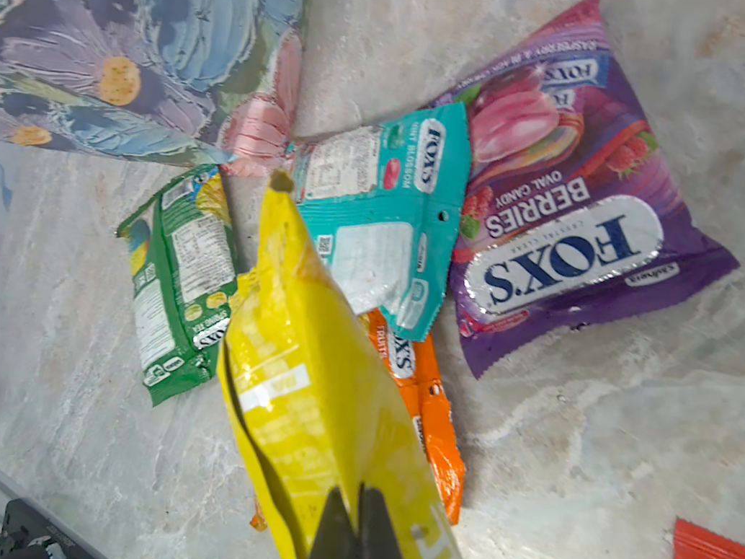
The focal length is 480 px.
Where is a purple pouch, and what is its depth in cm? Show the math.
Position in the image: (564, 196)
Edges: (477, 72), (607, 322)
Size in pixels = √((607 - 477)² + (322 - 72)²) = 282 px
True size ≈ 15.0 cm
Depth = focal length × true size / size in pixels = 480 × 15.0 / 282 = 25.5 cm
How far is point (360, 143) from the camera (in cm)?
31.2
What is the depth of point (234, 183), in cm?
42.0
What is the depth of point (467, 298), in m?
0.276
